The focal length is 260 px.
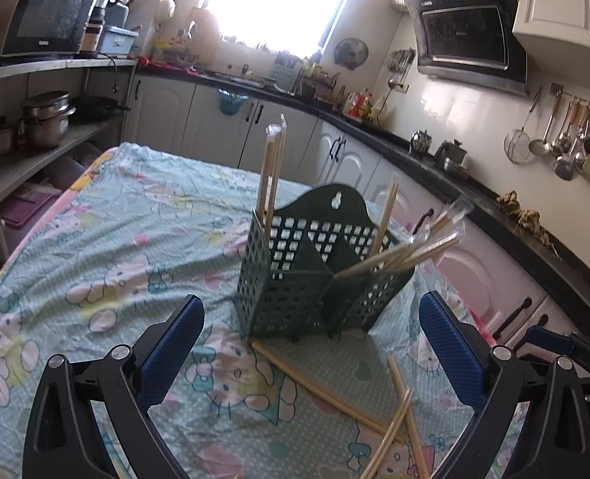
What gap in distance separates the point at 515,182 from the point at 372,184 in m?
0.69

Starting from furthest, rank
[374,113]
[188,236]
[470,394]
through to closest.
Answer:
1. [374,113]
2. [188,236]
3. [470,394]

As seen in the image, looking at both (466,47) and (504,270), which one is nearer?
(504,270)

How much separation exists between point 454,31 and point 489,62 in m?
0.30

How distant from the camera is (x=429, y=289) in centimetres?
46.4

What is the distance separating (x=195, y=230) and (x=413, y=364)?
36.7 cm

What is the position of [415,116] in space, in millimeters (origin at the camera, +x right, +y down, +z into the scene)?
(812, -827, 1521)

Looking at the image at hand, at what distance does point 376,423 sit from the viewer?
212mm

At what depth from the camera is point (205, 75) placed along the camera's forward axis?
1.39 m

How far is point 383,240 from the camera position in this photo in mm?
322

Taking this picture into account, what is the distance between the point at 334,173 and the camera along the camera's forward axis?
52.14 inches

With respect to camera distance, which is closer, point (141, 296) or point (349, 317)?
point (141, 296)

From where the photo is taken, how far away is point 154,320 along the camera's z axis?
237 mm

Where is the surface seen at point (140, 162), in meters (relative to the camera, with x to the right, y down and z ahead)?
(-0.338, -0.161, 0.488)

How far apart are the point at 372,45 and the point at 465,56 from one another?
44.17 inches

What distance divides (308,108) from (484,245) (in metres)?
1.40

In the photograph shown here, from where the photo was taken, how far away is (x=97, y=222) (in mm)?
309

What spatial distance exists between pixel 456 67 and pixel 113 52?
1890mm

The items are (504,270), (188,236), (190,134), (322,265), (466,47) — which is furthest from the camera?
(190,134)

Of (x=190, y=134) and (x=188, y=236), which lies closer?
(x=188, y=236)

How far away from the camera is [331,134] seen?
141.0cm

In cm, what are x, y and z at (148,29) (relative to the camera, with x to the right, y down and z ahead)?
(-104.4, -142.0, 117.0)

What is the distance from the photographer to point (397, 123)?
168.6cm
